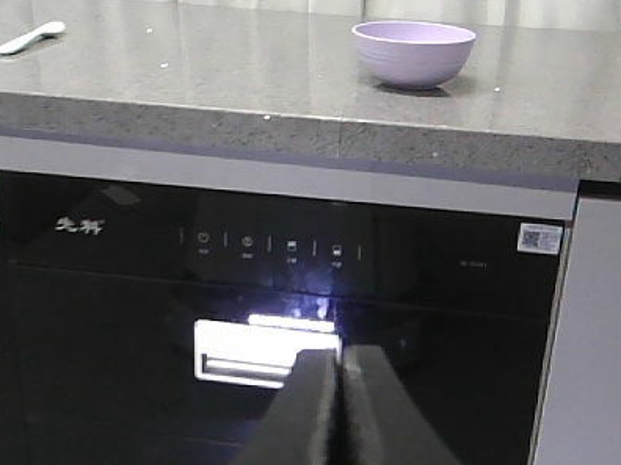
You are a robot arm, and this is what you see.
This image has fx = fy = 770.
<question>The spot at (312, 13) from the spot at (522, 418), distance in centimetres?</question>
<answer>78.5 centimeters</answer>
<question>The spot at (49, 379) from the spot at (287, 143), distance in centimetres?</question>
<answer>43.1 centimeters</answer>
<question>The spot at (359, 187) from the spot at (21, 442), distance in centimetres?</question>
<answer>55.5 centimeters</answer>
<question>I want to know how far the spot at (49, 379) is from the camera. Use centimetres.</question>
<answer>93.7 centimeters</answer>
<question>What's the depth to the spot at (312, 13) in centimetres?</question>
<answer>132.0 centimeters</answer>
